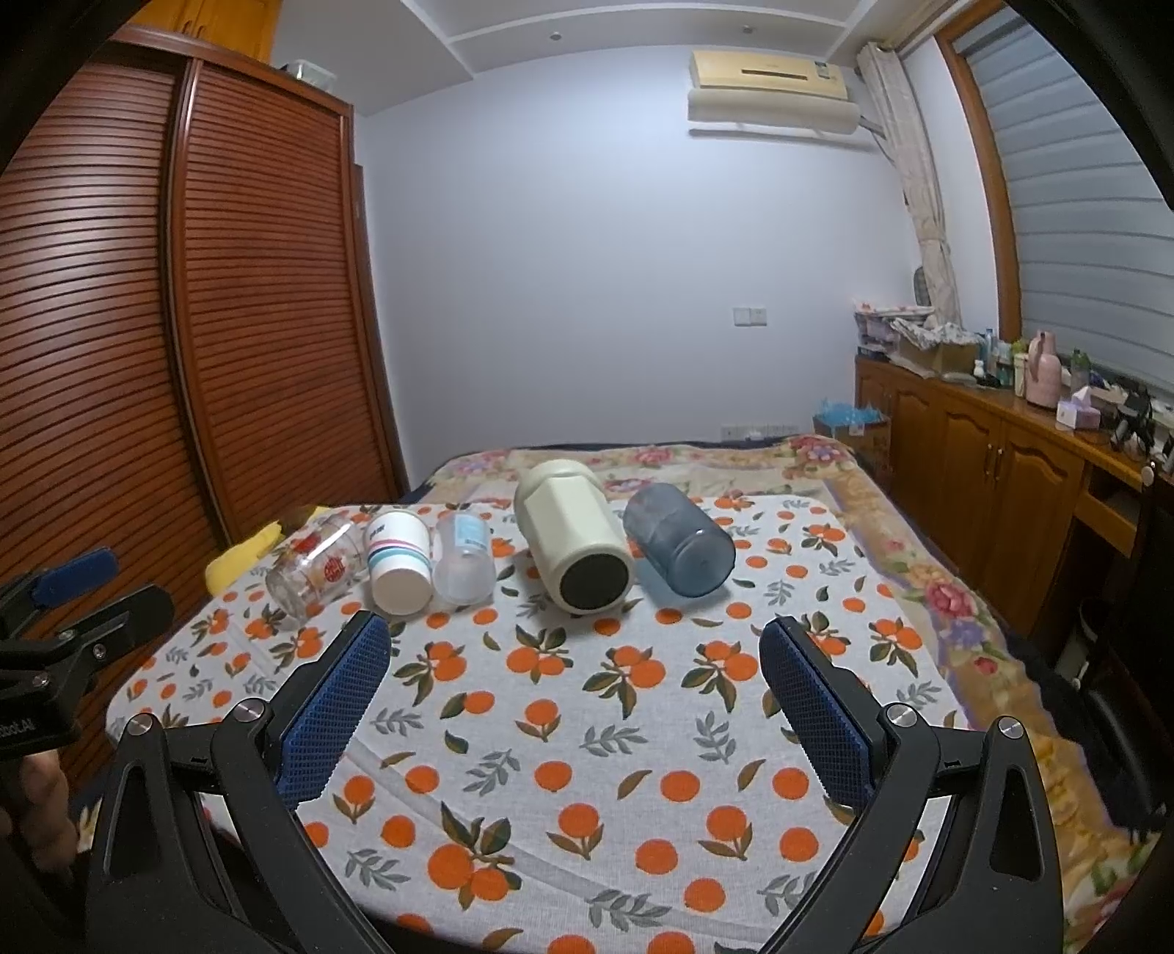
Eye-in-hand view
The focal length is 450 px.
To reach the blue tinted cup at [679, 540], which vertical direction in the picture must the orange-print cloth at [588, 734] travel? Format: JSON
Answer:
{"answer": "up"}
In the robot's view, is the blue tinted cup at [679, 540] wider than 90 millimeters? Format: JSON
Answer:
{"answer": false}
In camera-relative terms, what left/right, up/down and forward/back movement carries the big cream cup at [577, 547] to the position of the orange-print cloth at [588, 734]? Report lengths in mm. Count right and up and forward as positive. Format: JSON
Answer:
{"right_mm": 6, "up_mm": -104, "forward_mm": -81}
